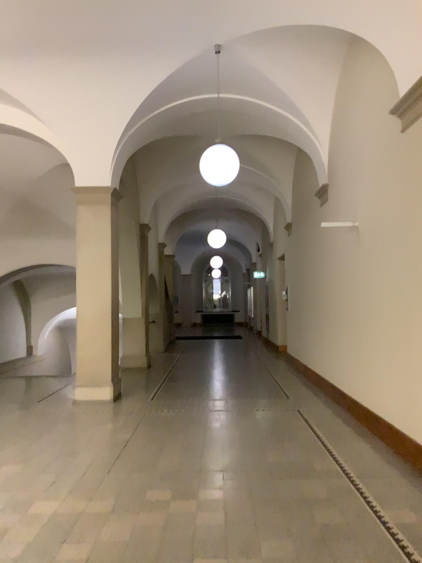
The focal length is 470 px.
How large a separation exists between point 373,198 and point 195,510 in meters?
3.53

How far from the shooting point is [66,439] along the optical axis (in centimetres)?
482

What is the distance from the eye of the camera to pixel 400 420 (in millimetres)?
4828

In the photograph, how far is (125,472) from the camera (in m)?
3.98

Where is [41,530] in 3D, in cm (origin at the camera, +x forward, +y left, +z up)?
(302, 109, -165)

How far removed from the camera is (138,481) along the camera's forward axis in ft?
12.4

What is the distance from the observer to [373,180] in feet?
16.3

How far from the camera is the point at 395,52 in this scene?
4.11 meters

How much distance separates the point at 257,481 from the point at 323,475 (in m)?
0.58

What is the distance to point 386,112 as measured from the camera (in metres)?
4.62

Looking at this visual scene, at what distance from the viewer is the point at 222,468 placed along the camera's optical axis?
13.3ft

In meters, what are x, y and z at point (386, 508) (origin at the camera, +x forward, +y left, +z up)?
(3.31, -1.25, -1.65)

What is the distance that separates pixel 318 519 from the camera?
3.15 m

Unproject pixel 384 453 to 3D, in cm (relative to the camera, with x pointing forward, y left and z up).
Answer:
(447, -167, -170)
